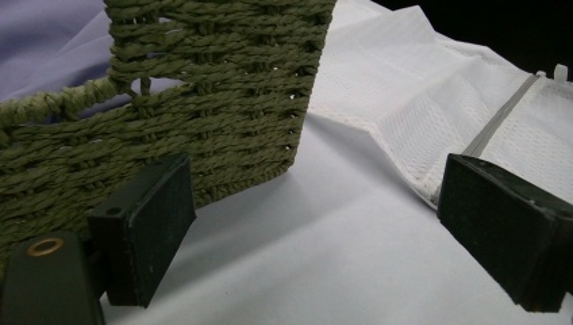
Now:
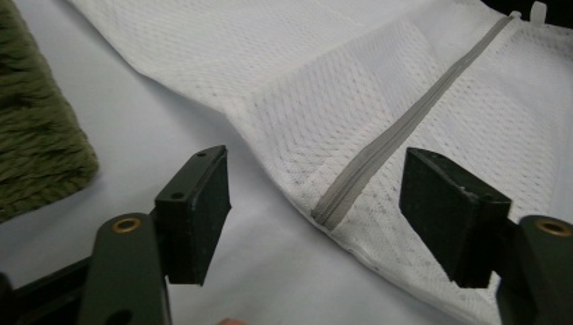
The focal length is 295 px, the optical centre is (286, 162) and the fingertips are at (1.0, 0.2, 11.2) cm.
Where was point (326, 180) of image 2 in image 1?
[438, 177]
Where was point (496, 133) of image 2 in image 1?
[543, 160]
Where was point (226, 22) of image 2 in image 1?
[327, 73]
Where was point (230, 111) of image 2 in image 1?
[371, 130]
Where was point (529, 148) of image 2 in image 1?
[571, 171]
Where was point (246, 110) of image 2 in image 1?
[380, 130]
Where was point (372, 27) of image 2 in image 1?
[434, 80]
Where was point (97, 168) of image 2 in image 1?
[293, 161]
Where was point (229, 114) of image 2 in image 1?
[370, 132]
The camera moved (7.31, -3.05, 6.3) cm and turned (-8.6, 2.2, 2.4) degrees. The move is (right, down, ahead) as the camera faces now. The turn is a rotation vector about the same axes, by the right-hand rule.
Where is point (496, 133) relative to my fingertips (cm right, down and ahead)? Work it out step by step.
Match in image 1: (543, 160)
Lens distortion: small, but there's too little parallax to triangulate reliably
Estimated depth ≈ 20.0 cm
Right of the camera ≈ 14.4 cm
Down from the camera ≈ -2.0 cm
From the fingertips = (right, down, depth) − fingertips = (14.4, -2.0, 20.0) − (1.0, 0.2, 11.2) = (13.4, -2.2, 8.8) cm
Between the fingers? no
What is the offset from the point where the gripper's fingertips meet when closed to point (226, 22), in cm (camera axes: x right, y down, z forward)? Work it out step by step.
Match in image 1: (327, 73)
Lens distortion: small
Corrected for the turn = (327, 73) rotated by (8.6, -2.2, -2.4) degrees = (313, 21)
Disparity in x = 313 − 226 = 87 px
Pixels from centre = 313 − 286 = 27 px
Depth = (focal length × move right − pixels from centre × move ahead) / disparity = (295 × 7.31 − 27 × 6.3) / 87 = (2156.45 − 170.1) / 87 = 1986.35 / 87 = 22.8 cm
Right of the camera = (x − centre x) × depth / focal length = (226 − 286) × 22.8 / 295 = -4.6 cm
Down from the camera = (y − centre y) × depth / focal length = (22 − 162) × 22.8 / 295 = -10.8 cm
From the fingertips = (right, down, depth) − fingertips = (-4.6, -10.8, 22.8) − (1.0, 0.2, 11.2) = (-5.6, -11.0, 11.6) cm
Between the fingers? no
